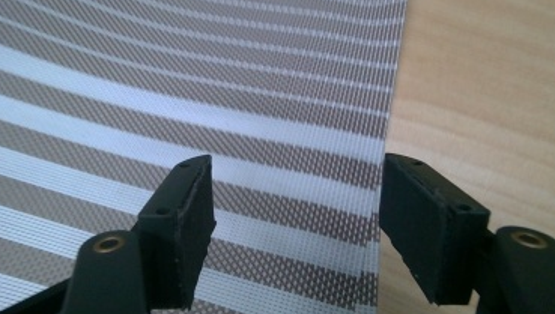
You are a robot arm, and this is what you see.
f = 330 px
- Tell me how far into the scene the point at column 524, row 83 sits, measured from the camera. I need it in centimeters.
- Approximately 17.8 centimeters
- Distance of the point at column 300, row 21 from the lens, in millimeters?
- Approximately 196 millimeters
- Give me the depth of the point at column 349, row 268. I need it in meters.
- Approximately 0.145 meters
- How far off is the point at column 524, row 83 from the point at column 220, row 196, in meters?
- Approximately 0.173 meters
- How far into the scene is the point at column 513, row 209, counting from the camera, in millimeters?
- Approximately 153 millimeters
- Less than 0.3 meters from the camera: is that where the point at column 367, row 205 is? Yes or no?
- Yes
